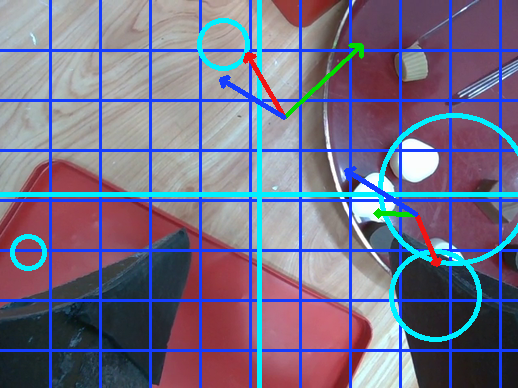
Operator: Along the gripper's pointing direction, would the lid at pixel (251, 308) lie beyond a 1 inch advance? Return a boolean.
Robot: false
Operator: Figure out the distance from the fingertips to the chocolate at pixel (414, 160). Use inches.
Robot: 5.6 inches
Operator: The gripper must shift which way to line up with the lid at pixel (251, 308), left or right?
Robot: left
